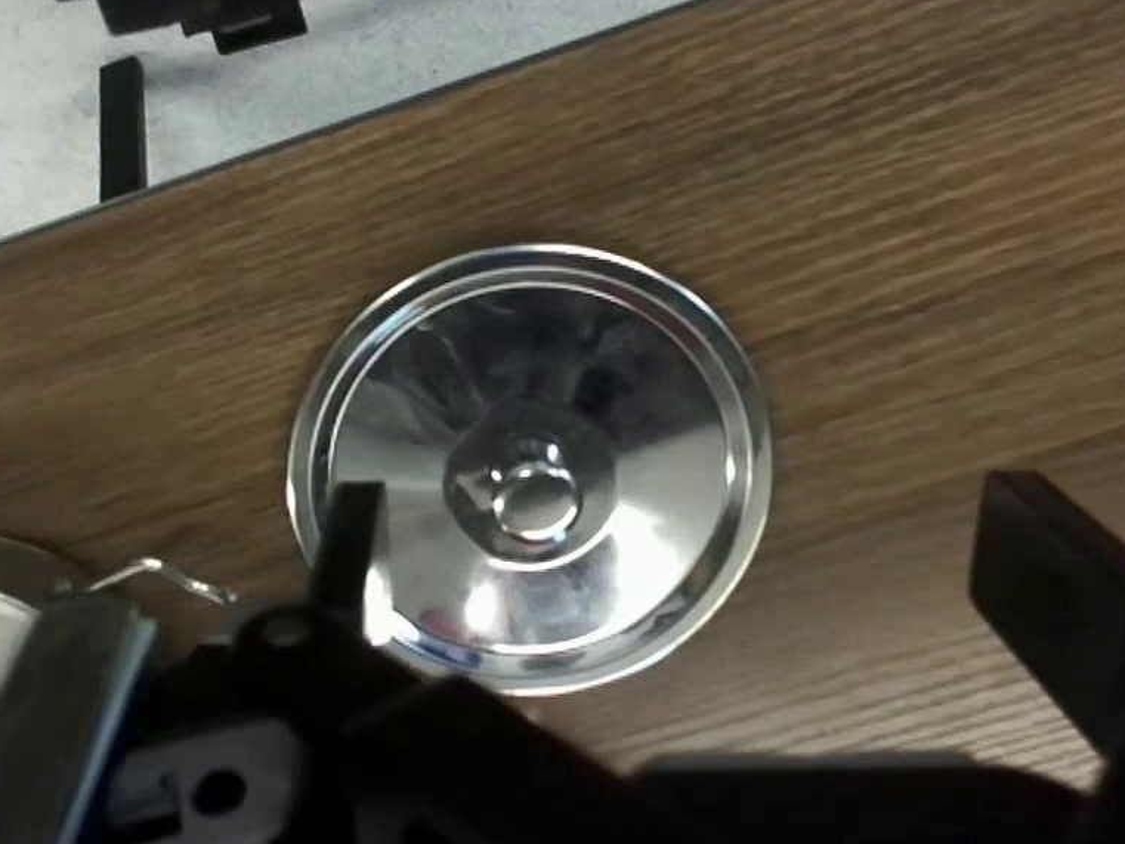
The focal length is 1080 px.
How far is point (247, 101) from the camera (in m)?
0.885
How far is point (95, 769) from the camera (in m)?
0.088
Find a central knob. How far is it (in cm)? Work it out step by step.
Pixel: (534, 488)
Opposite edges: (491, 501), (578, 501)
Apparent size = 578 - 491 = 87 px
Real size ≈ 1.8 cm
Depth = focal length · real size / apparent size = 1080 · 1.8 / 87 = 22.3 cm
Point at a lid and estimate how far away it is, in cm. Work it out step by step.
Pixel: (534, 392)
Opposite edges: (323, 362), (741, 571)
Apparent size = √((741 - 323)² + (571 - 362)²) = 467 px
Real size ≈ 9.6 cm
Depth = focal length · real size / apparent size = 1080 · 9.6 / 467 = 22.2 cm
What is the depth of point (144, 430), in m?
0.217
